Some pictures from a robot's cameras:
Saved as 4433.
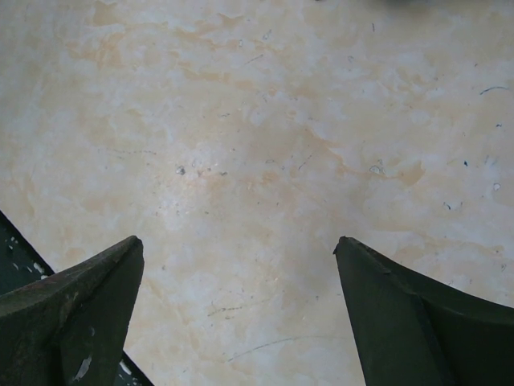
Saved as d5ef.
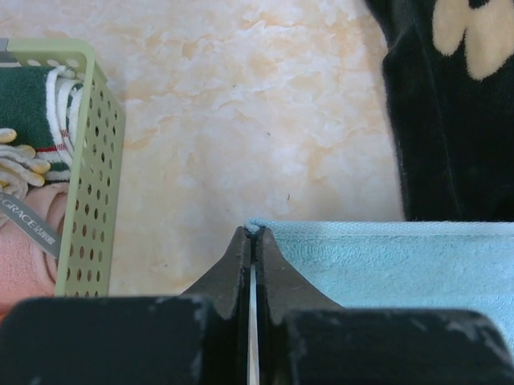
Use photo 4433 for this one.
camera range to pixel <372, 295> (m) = 0.109
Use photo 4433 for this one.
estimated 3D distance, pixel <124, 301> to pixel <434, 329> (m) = 0.100
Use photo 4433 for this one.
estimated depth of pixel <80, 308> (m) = 0.090
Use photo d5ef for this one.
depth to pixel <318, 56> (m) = 0.333
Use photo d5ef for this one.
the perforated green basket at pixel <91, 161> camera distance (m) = 0.247
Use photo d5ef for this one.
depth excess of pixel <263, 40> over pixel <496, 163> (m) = 0.102
